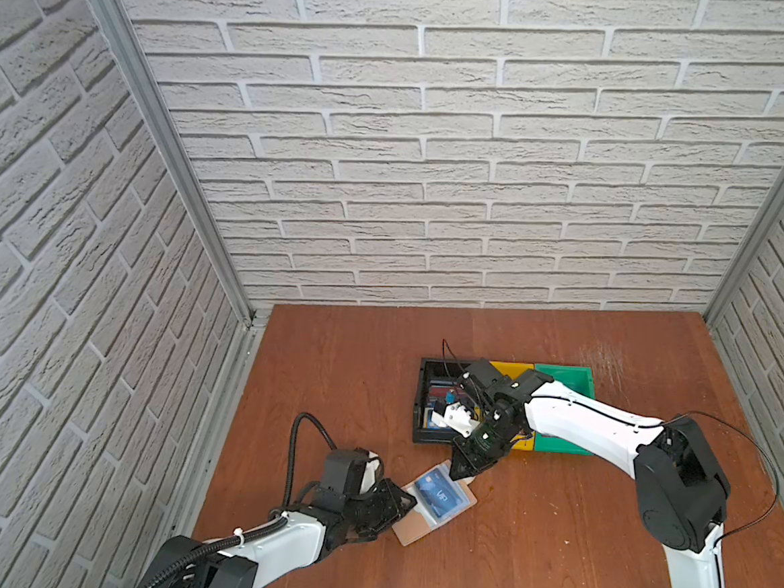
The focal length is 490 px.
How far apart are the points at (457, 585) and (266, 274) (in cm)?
83.9
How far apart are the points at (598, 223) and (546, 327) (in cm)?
28.0
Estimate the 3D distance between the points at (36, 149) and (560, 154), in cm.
83.3
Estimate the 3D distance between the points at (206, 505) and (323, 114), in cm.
76.4
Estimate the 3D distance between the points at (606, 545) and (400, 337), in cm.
65.6
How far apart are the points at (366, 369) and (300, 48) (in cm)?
62.8
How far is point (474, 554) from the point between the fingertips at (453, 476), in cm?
13.9
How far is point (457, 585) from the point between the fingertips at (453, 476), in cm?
18.2
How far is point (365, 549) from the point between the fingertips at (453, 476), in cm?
20.3
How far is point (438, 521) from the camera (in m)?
0.893
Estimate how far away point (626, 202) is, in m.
1.052
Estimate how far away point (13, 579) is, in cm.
60.8
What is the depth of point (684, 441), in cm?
57.1
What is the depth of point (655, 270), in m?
1.197
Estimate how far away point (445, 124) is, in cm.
91.6
